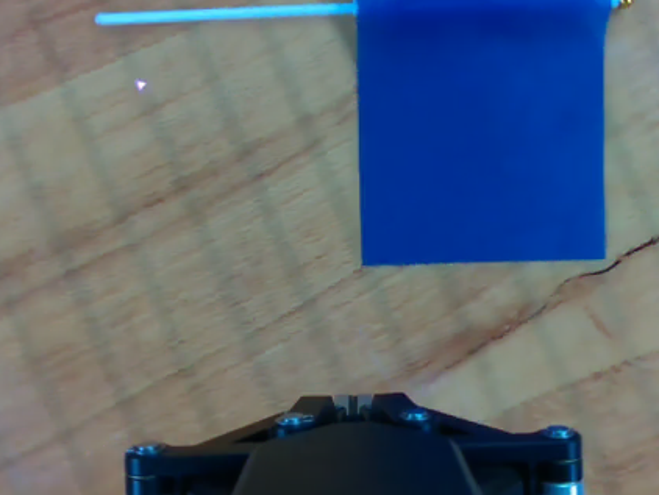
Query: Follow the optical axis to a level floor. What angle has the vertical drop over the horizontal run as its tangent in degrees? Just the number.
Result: 85
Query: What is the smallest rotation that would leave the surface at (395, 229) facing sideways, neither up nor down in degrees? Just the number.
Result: 89
